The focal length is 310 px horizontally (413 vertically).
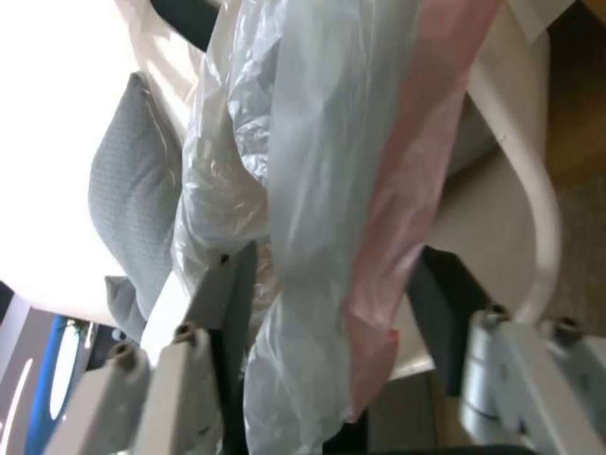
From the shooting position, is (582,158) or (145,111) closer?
(582,158)

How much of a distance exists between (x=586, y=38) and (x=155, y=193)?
2.561ft

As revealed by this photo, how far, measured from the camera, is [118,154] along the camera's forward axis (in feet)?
2.091

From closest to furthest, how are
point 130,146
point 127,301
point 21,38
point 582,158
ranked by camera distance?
point 582,158 < point 130,146 < point 21,38 < point 127,301

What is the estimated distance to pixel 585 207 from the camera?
0.496 metres

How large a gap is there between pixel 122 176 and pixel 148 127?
0.094 metres

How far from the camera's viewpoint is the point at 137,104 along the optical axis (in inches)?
25.28

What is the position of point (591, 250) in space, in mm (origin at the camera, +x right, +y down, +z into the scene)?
(453, 26, 481)

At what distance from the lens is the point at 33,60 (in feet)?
2.640

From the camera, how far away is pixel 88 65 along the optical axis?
762 millimetres

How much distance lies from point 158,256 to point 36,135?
29.20 inches

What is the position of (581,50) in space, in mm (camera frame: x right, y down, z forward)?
(440, -213, 486)

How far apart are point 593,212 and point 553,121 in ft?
0.407

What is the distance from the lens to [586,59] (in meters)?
0.477

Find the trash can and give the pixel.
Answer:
(537,190)

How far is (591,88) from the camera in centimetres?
46.7

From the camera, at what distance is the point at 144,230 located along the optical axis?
624 mm
